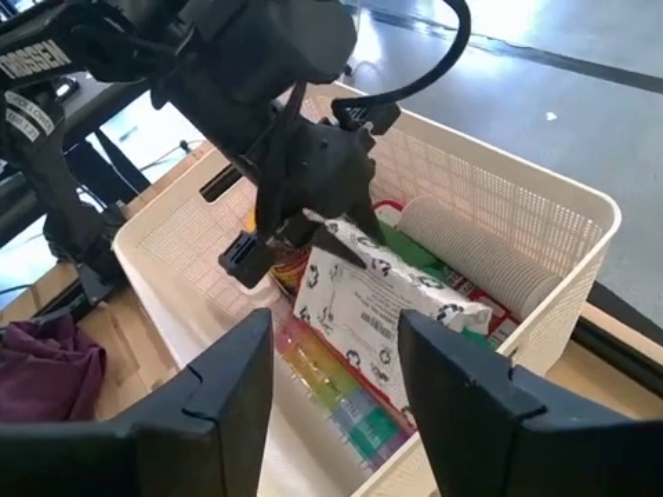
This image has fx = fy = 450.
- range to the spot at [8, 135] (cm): 41.5
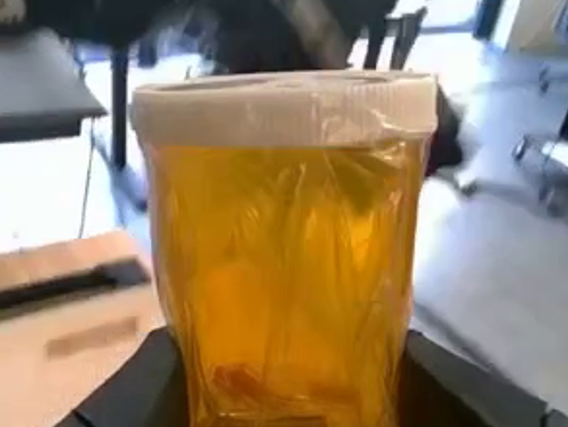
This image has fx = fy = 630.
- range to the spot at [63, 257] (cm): 90.2
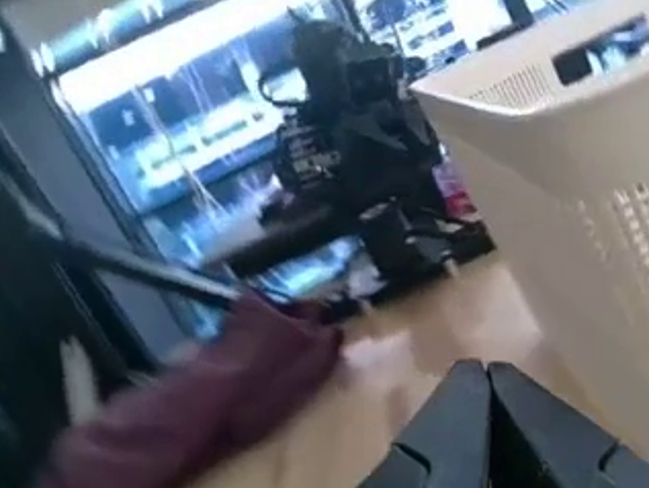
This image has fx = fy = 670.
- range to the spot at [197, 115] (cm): 387.7
